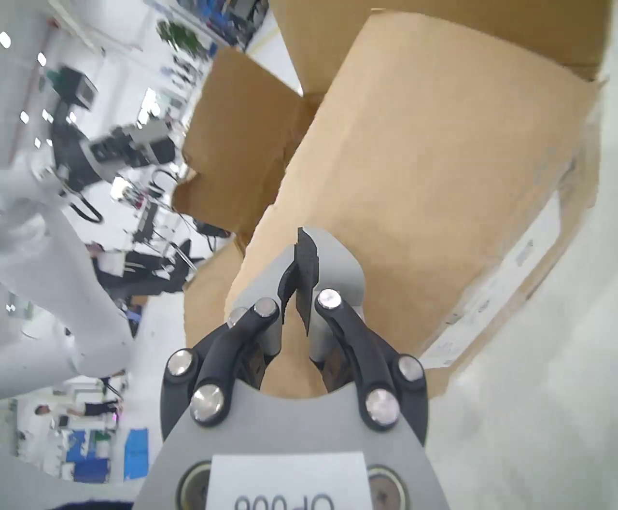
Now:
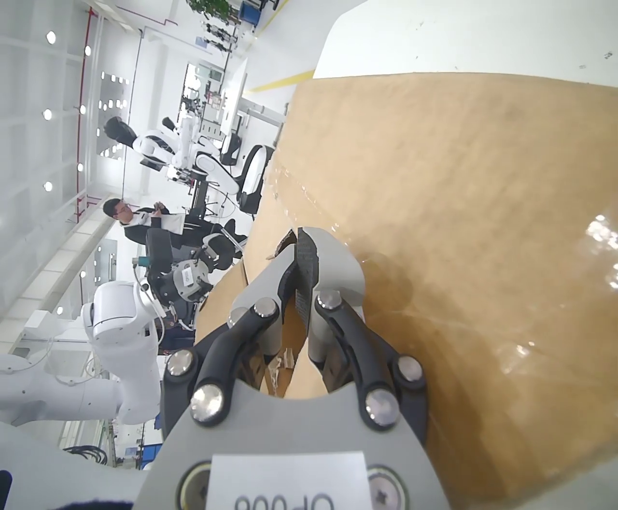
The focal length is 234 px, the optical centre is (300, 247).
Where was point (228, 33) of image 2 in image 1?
[194, 67]
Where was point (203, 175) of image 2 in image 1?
[160, 193]
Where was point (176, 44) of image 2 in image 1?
[139, 69]
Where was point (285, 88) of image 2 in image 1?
hidden
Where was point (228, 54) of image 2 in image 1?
[192, 87]
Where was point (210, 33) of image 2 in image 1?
[176, 64]
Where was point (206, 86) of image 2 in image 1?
[166, 112]
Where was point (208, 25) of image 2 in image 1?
[175, 57]
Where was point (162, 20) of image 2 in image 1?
[128, 44]
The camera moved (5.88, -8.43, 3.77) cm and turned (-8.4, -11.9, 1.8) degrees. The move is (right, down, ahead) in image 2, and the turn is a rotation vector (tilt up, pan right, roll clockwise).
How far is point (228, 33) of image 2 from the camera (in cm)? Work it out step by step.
Match in image 1: (194, 67)
Lens distortion: too large to triangulate
Estimated depth ≈ 474.4 cm
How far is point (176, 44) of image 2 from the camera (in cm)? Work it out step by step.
Match in image 1: (139, 69)
Lens distortion: too large to triangulate
Estimated depth ≈ 519.9 cm
